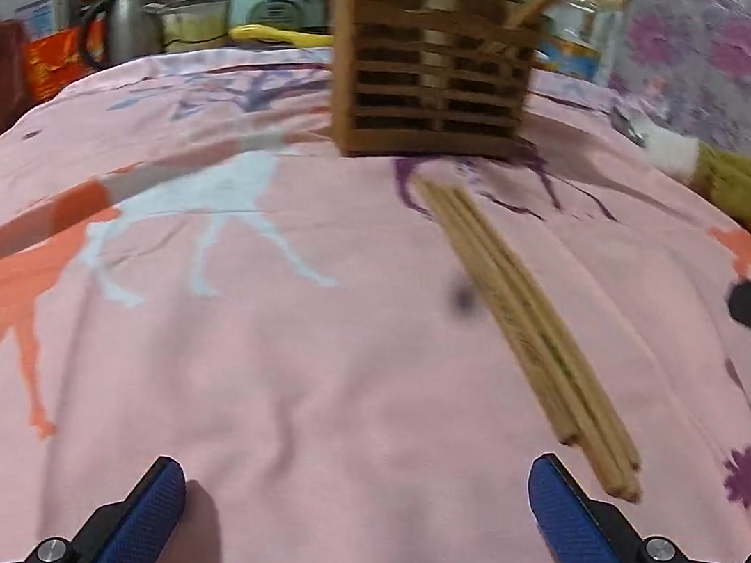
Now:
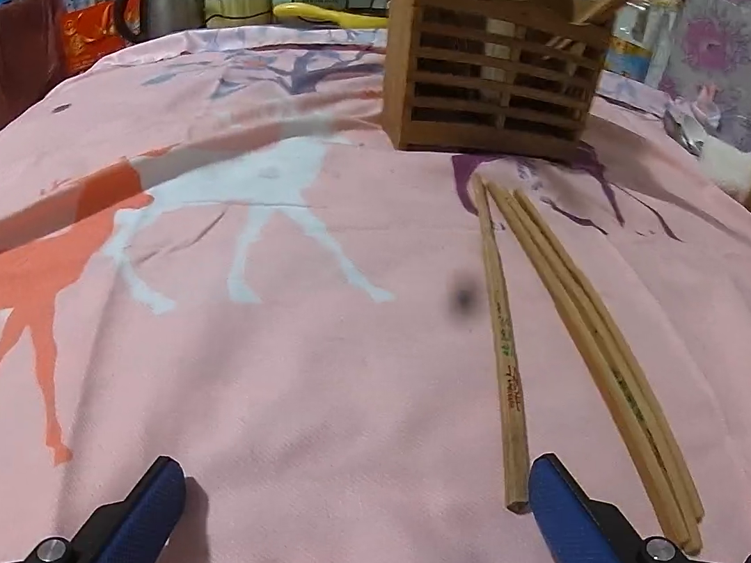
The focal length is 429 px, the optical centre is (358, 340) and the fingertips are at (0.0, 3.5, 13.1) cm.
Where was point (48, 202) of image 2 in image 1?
[24, 218]
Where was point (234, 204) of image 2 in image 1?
[195, 213]
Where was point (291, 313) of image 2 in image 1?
[248, 303]
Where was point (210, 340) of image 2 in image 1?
[176, 328]
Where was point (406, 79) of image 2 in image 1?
[348, 91]
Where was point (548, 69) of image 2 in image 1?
[482, 72]
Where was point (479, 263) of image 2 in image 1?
[418, 252]
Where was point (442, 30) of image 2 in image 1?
[380, 44]
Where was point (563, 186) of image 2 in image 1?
[501, 180]
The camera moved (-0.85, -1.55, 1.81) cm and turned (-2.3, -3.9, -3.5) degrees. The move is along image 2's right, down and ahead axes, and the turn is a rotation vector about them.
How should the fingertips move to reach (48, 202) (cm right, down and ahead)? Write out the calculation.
Same point in image 1: (24, 218)
Lens distortion: too large to triangulate
Estimated depth ~ 18.1 cm
Right of the camera ~ -17.1 cm
Down from the camera ~ -7.6 cm
Offset = (right, down, depth) - fingertips = (-17.1, -7.6, 18.1) - (0.0, 3.5, 13.1) = (-17.1, -11.1, 5.0) cm
Would the fingertips close on that exact spot? no
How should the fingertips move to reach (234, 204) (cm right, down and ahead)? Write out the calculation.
Same point in image 1: (195, 213)
Lens distortion: too large to triangulate
Estimated depth ~ 20.3 cm
Right of the camera ~ -6.3 cm
Down from the camera ~ -6.9 cm
Offset = (right, down, depth) - fingertips = (-6.3, -6.9, 20.3) - (0.0, 3.5, 13.1) = (-6.3, -10.4, 7.2) cm
Would the fingertips close on that exact spot? no
